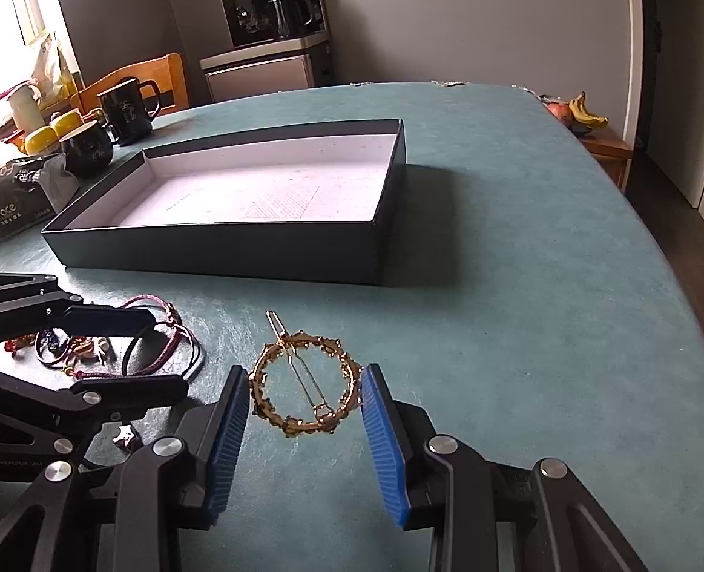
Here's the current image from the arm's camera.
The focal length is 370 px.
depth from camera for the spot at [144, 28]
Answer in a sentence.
The spot at [144, 28] sits 1092 millimetres from the camera.
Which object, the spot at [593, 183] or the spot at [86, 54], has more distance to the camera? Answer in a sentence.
Out of the spot at [593, 183] and the spot at [86, 54], the one further from the camera is the spot at [86, 54].
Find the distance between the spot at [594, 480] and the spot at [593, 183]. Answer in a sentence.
Measured in 3D, the distance from the spot at [594, 480] to the spot at [593, 183] is 266 millimetres.
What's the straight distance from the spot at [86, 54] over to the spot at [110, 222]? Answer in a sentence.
Between the spot at [86, 54] and the spot at [110, 222], the distance is 1147 millimetres.
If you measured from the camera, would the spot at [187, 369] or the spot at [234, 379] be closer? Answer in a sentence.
In the depth comparison of the spot at [187, 369] and the spot at [234, 379], the closer one is the spot at [234, 379].
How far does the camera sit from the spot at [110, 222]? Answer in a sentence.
The camera is separated from the spot at [110, 222] by 317 millimetres.
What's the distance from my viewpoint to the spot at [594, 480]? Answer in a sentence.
Looking through the camera, the spot at [594, 480] is about 111 millimetres away.
